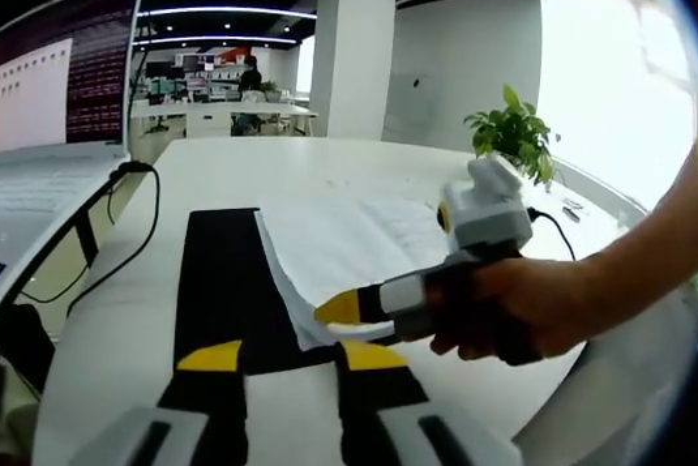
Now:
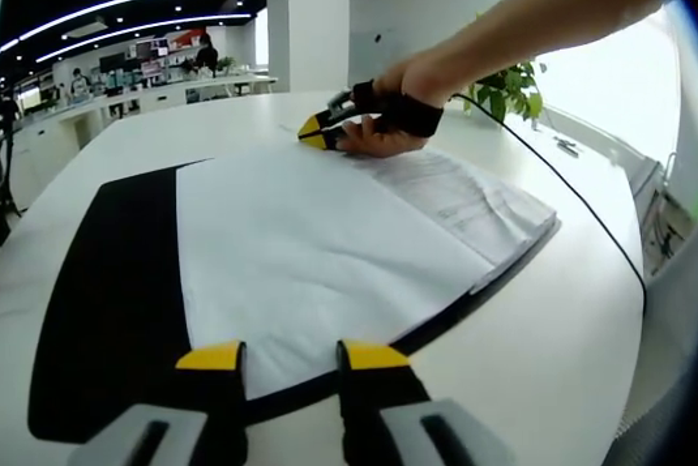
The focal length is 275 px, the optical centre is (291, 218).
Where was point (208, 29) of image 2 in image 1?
[253, 50]
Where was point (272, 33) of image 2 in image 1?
[316, 66]
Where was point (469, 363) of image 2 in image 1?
[426, 354]
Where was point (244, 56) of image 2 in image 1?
[285, 81]
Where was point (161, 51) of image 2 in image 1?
[207, 66]
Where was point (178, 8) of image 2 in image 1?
[227, 25]
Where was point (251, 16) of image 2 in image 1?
[296, 42]
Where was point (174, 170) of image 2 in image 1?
[251, 211]
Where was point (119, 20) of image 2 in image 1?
[169, 28]
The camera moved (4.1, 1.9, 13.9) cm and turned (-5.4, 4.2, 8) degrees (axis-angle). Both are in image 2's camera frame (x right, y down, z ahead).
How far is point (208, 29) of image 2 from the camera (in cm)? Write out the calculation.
In image 1: (253, 50)
Lens distortion: too large to triangulate
Depth by eye ≈ 529.1 cm
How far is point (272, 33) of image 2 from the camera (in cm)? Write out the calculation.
In image 1: (316, 66)
Lens distortion: too large to triangulate
Depth by eye ≈ 259.6 cm
